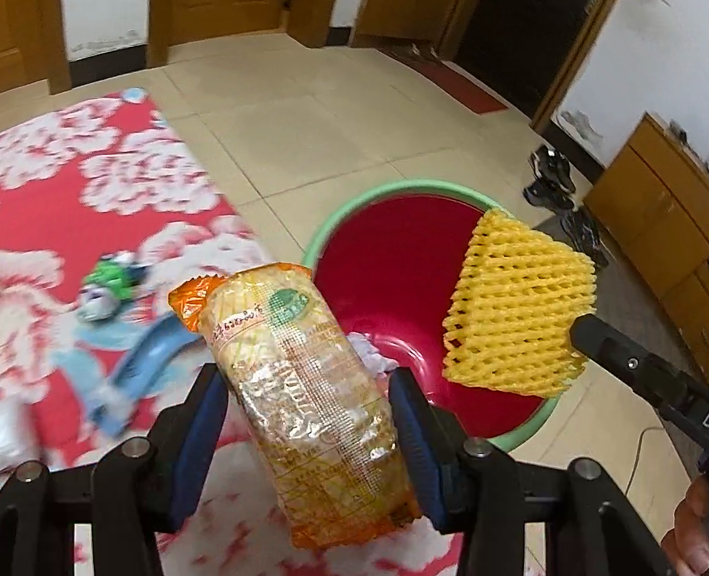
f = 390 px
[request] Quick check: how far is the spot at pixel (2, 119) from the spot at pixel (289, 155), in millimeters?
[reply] Approximately 1211 millimeters.
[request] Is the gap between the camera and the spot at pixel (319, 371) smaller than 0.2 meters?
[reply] yes
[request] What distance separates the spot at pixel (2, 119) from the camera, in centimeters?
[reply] About 91.3 centimeters from the camera.
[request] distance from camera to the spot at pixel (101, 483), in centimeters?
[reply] Estimated at 5.9 centimeters.
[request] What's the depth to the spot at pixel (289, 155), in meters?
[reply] It's about 1.178 meters away.
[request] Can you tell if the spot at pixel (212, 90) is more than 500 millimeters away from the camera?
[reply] yes
